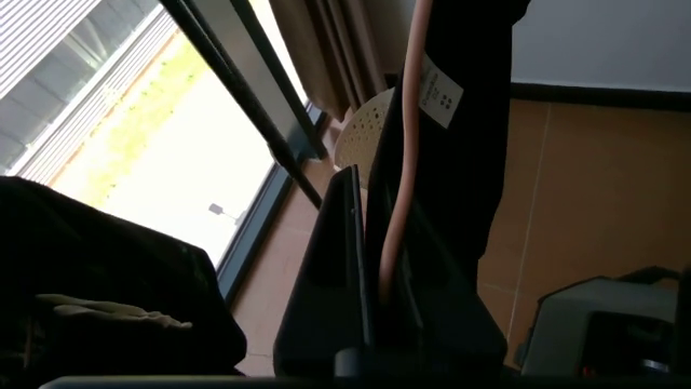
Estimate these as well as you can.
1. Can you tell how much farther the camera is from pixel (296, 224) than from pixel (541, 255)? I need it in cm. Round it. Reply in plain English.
Pixel (296, 224) sits deeper in the scene than pixel (541, 255), by 38 centimetres.
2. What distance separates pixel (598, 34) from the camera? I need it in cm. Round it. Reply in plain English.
From the look of it, pixel (598, 34) is 114 centimetres from the camera.
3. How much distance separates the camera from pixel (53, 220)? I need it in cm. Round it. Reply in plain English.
The distance from the camera to pixel (53, 220) comes out to 36 centimetres.
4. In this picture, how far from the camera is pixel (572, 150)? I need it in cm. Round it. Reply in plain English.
Looking through the camera, pixel (572, 150) is about 130 centimetres away.
